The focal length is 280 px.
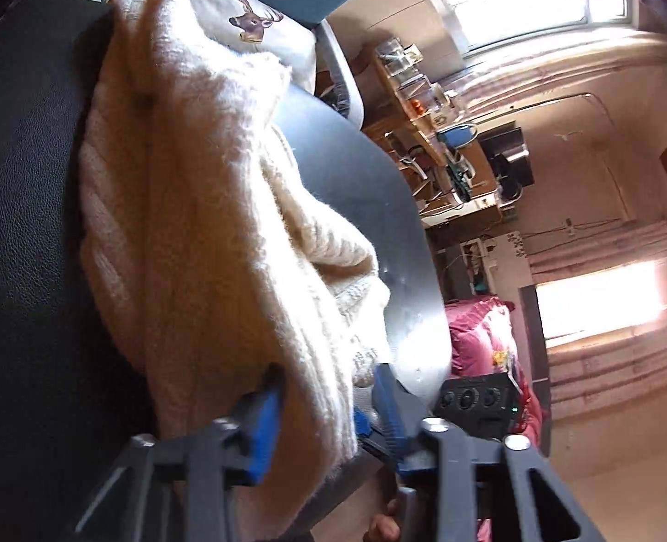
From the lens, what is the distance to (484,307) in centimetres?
148.5

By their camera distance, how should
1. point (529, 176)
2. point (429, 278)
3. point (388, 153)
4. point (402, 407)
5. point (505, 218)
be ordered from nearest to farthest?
point (402, 407) < point (429, 278) < point (388, 153) < point (529, 176) < point (505, 218)

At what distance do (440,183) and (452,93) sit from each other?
556 mm

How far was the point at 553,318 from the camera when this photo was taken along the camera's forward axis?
7.094 ft

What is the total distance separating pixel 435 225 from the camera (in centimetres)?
256.8

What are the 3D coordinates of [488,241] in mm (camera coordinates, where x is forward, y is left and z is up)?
(2486, -1523, 316)

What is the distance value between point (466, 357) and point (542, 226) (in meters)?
2.234

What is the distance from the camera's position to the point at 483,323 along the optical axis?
1.101 metres

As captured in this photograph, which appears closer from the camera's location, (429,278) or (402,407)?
(402,407)

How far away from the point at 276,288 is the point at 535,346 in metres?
3.017

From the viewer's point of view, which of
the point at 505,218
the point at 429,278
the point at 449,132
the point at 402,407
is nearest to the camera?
the point at 402,407

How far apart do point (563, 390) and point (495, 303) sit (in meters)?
1.473

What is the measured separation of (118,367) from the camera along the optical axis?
4.67 inches

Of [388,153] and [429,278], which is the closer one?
[429,278]

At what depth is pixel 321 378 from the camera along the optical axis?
0.326 feet

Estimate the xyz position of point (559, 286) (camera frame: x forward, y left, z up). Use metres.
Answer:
(2.121, -2.221, -0.094)

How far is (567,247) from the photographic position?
6.770 feet

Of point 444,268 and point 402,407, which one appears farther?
point 444,268

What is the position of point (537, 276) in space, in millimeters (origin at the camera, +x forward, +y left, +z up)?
(2257, -2013, -14)

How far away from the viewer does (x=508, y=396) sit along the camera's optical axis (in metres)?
0.178

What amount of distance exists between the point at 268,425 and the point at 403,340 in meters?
0.356

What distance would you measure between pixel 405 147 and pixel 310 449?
1.399m

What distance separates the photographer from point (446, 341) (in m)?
0.580
